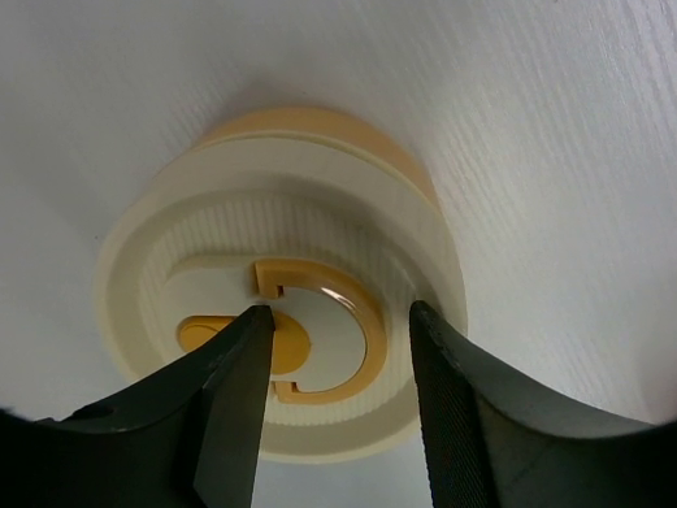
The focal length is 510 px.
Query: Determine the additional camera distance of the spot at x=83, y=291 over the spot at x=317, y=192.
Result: Around 4.2 in deeper.
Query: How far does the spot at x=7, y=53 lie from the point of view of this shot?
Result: Its depth is about 7.0 in.
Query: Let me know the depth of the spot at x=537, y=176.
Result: Its depth is about 7.4 in.
